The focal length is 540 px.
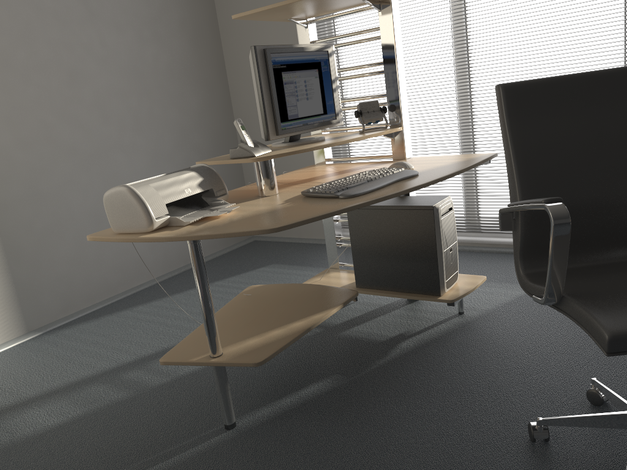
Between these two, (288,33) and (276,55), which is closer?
(276,55)

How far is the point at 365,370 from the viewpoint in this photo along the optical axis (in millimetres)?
2177

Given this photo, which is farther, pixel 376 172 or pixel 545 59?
pixel 545 59

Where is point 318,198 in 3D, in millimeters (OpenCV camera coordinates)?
(16, -130, 1935)

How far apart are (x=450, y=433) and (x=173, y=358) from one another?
3.12 feet

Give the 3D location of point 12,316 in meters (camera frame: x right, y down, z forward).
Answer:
(-1.64, 0.45, 2.97)

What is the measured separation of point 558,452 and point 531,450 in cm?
7

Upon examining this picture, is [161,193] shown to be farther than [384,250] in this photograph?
No

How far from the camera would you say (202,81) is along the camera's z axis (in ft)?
13.2

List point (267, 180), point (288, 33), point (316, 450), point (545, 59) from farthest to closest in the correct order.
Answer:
point (288, 33) > point (545, 59) > point (267, 180) > point (316, 450)

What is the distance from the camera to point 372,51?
368 centimetres

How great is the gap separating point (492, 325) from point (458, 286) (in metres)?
0.23

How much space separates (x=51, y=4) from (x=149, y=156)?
105cm

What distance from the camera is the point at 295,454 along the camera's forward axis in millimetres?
1724

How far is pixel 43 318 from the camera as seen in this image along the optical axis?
3106 millimetres

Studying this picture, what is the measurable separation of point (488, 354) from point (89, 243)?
2.41m

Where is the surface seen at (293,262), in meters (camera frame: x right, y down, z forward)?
(-0.14, 0.19, 3.76)

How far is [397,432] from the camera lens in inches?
69.4

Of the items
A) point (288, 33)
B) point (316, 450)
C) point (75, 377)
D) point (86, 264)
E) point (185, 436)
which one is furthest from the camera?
point (288, 33)

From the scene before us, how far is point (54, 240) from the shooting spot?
3142mm

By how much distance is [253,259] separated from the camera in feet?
13.0

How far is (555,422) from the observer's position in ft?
5.19

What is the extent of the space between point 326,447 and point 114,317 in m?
1.87
